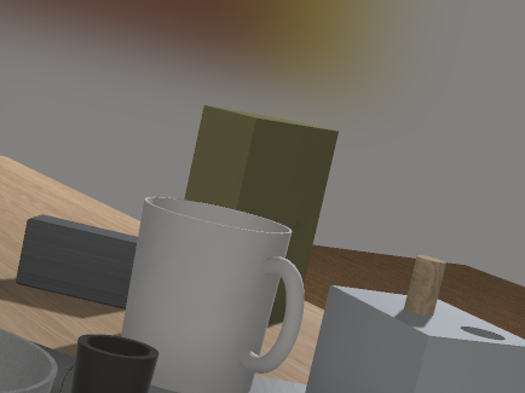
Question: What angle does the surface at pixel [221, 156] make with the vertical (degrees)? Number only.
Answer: 0

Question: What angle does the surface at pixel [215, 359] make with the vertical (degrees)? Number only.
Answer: 2

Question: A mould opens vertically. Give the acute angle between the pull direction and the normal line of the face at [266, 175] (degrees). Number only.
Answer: 90

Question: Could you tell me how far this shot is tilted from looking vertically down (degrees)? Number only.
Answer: 85

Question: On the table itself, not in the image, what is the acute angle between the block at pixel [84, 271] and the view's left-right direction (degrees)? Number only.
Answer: 6

